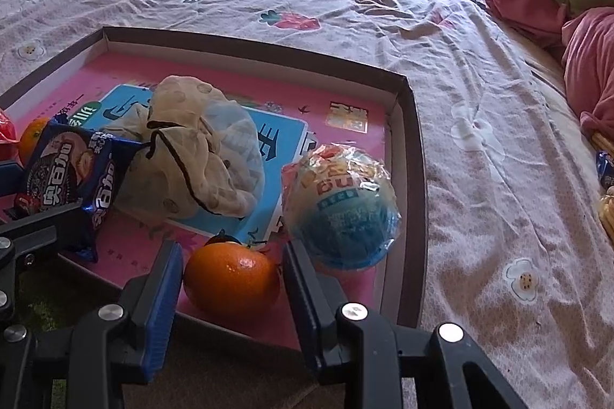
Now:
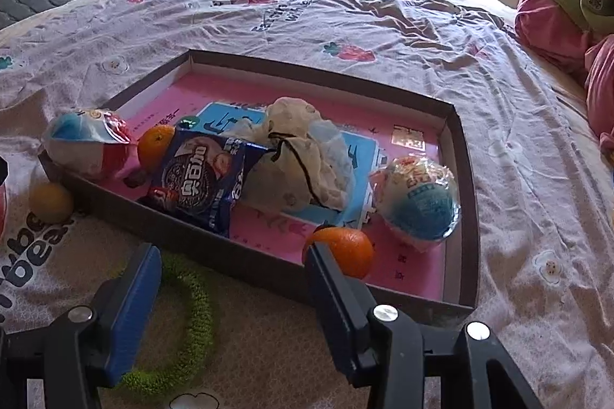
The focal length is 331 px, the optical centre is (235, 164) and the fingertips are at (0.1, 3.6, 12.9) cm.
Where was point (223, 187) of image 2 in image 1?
[83, 194]
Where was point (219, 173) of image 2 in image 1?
[81, 176]
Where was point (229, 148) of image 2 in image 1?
[93, 145]
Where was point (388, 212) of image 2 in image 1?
[294, 226]
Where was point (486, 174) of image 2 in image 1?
[448, 161]
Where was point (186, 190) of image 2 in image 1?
[48, 198]
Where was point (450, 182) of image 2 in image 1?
[383, 185]
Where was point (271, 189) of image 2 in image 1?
[153, 192]
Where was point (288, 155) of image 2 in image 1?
[164, 151]
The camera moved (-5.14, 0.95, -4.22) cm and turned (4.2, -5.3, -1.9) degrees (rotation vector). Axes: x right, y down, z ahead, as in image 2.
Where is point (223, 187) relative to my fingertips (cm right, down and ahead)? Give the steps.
In image 1: (83, 194)
Lens distortion: too large to triangulate
Depth by eye: about 18.9 cm
Right of the camera = (x - centre x) * depth / focal length = (223 - 235) * 18.9 / 331 = -0.7 cm
Down from the camera = (y - centre y) * depth / focal length = (187 - 164) * 18.9 / 331 = 1.3 cm
Offset = (right, down, depth) - fingertips = (-0.7, 1.3, 18.9) - (0.1, 3.6, 12.9) = (-0.8, -2.3, 6.0) cm
Between the fingers? no
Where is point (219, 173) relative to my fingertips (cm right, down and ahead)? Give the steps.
In image 1: (81, 176)
Lens distortion: too large to triangulate
Depth by eye: about 19.4 cm
Right of the camera = (x - centre x) * depth / focal length = (219 - 235) * 19.4 / 331 = -0.9 cm
Down from the camera = (y - centre y) * depth / focal length = (173 - 164) * 19.4 / 331 = 0.5 cm
Offset = (right, down, depth) - fingertips = (-0.9, 0.5, 19.4) - (0.1, 3.6, 12.9) = (-1.0, -3.1, 6.5) cm
Between the fingers? no
